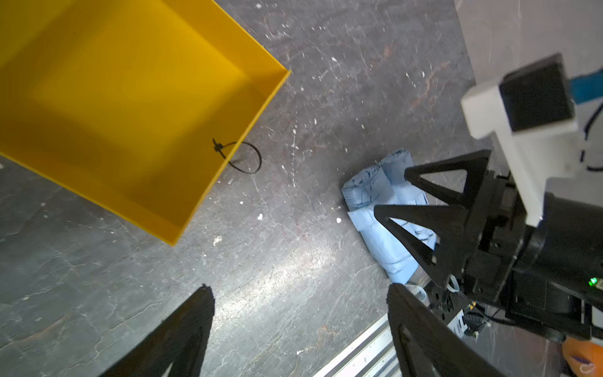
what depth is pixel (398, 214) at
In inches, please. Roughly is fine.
Somewhere near 7 in.
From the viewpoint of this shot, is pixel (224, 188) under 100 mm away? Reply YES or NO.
NO
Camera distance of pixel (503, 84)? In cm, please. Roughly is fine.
Roughly 12 cm.
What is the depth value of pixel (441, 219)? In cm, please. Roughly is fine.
It's roughly 15 cm from the lens.
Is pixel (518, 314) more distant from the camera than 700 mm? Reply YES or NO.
NO
